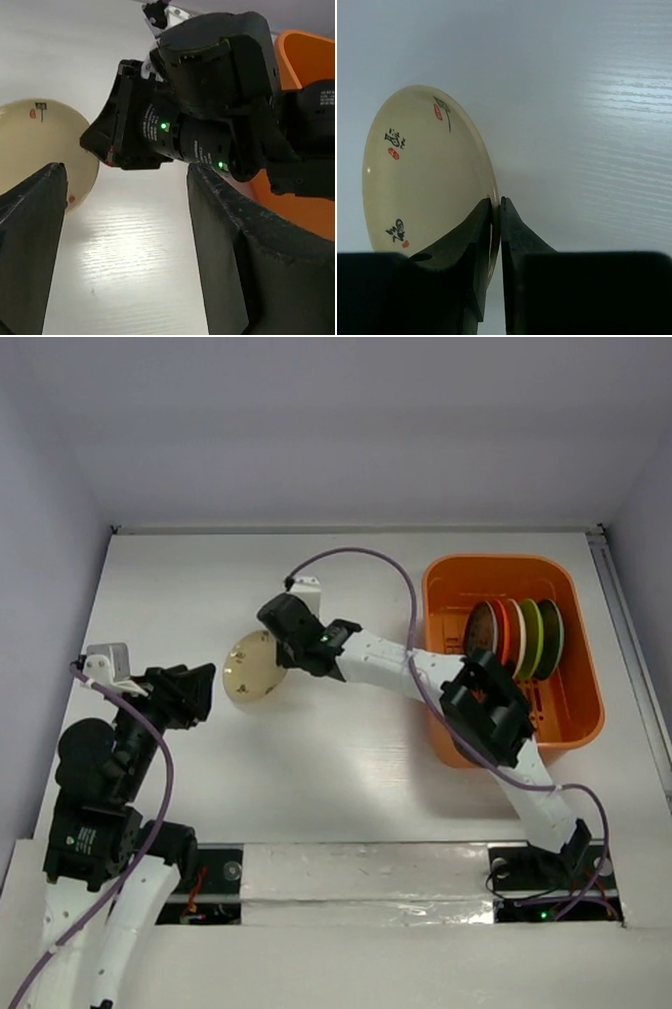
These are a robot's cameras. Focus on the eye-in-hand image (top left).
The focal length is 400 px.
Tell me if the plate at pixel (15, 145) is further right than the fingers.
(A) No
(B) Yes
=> A
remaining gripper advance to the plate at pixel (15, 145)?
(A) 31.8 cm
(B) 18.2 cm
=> B
